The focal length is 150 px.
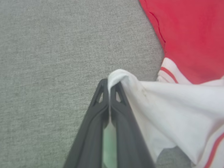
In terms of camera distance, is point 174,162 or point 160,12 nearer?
point 174,162

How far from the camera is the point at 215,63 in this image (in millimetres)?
136

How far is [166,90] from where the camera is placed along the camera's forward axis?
102 mm

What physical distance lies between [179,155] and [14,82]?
157 mm

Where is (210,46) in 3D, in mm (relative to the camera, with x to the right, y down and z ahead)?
(102, -38, 145)

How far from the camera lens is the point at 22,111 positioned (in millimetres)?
130

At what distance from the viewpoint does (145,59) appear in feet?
0.468

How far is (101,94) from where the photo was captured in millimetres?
91

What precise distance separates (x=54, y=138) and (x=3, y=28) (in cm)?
15.0

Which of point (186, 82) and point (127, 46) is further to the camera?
point (127, 46)

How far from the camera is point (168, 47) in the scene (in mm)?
145

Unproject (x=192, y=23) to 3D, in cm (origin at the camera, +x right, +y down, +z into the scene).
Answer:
(9.2, -6.9, 15.9)

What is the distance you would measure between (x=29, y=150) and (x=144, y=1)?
0.654 ft

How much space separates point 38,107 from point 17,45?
0.080 meters

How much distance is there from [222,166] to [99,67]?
0.406ft

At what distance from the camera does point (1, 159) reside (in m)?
0.117

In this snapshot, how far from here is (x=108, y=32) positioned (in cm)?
16.0

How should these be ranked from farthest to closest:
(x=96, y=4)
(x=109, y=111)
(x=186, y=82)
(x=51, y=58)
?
1. (x=96, y=4)
2. (x=51, y=58)
3. (x=186, y=82)
4. (x=109, y=111)

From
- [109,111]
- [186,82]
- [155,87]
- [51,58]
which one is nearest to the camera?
[109,111]

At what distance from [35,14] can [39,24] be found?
2.2cm

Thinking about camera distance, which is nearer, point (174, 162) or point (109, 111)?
point (109, 111)

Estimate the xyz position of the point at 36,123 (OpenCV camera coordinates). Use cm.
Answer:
(-6.2, 3.2, 12.6)

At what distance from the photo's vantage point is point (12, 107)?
13.2 centimetres
